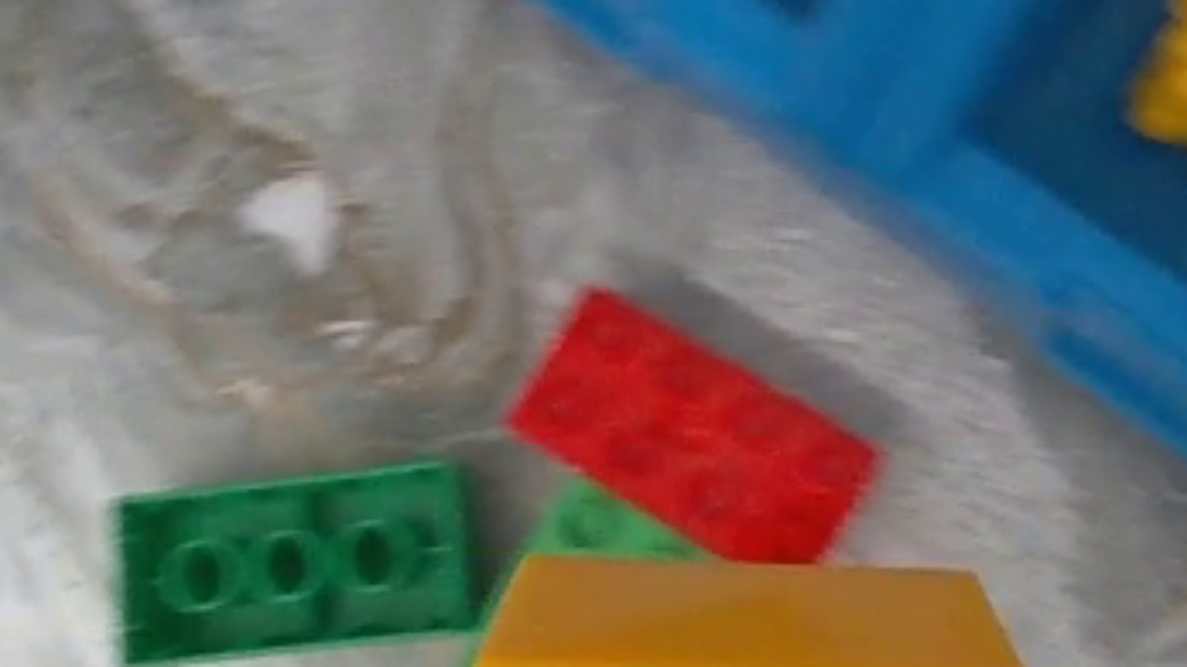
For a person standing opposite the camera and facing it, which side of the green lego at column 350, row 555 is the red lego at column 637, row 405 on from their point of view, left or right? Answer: left
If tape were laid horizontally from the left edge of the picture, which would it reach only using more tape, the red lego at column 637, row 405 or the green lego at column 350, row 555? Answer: the red lego
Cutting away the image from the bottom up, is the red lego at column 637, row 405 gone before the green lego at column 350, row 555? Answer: no
